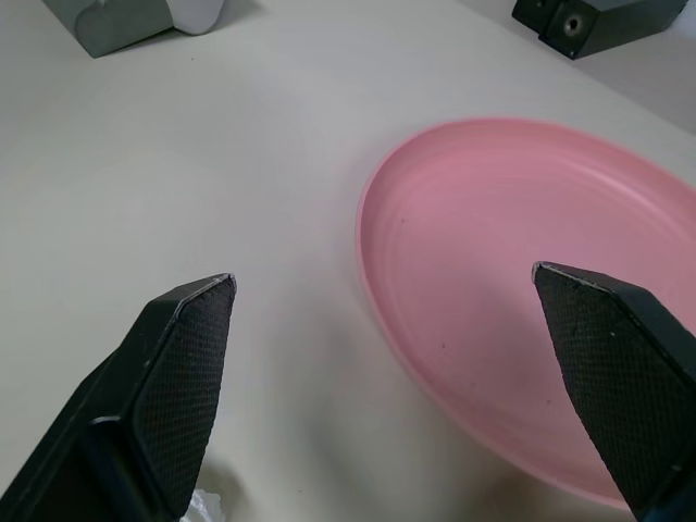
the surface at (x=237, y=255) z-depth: 19.3 cm
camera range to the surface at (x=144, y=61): 28.6 cm
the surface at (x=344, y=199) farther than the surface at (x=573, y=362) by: 13.7 cm
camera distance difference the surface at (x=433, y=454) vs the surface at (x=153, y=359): 8.6 cm
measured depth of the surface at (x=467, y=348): 17.4 cm
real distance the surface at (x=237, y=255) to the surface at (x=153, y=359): 13.2 cm
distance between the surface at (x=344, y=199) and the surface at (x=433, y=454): 12.7 cm
